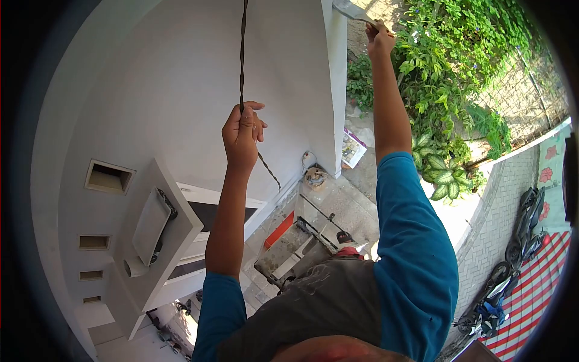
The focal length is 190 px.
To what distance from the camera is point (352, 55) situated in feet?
7.712

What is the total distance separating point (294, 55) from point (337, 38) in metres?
0.272

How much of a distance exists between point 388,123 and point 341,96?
553 millimetres

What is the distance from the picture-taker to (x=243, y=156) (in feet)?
0.988

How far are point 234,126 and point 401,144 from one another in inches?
13.36

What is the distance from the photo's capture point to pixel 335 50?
0.526 meters

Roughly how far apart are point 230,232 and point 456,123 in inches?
118.34

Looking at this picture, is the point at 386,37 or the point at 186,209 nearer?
the point at 386,37

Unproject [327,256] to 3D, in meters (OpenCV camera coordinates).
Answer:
(0.128, 0.299, 0.668)

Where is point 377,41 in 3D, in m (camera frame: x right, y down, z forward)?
(0.219, -0.363, 0.352)

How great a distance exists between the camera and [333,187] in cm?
256.4

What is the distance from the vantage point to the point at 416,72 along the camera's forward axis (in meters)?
1.501

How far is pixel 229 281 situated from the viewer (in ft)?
1.138

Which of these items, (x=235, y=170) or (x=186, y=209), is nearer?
(x=235, y=170)

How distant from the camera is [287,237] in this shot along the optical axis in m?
0.709

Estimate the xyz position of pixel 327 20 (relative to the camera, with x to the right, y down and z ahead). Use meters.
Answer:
(0.095, -0.454, 0.377)

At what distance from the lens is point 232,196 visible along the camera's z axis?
0.334 metres

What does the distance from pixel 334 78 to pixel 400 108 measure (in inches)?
16.42

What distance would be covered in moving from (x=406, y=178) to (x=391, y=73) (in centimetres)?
28.2

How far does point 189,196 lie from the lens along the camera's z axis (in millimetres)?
957
